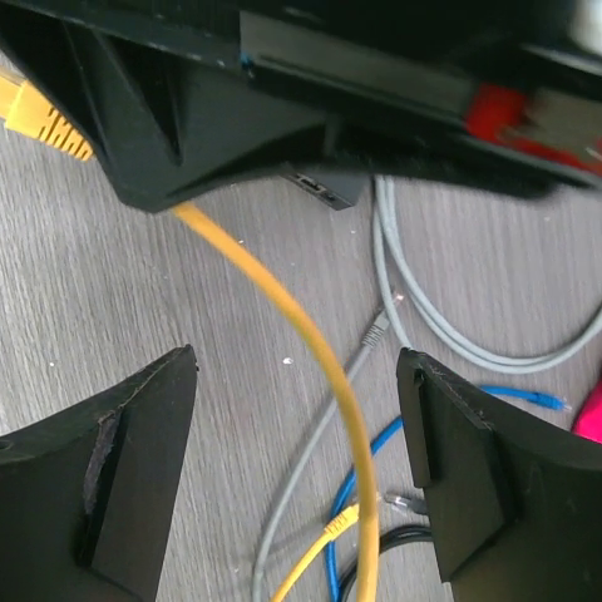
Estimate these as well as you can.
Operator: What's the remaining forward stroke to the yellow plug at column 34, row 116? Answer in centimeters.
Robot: 3.5
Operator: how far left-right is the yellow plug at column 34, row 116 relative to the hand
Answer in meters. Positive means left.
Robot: 0.068
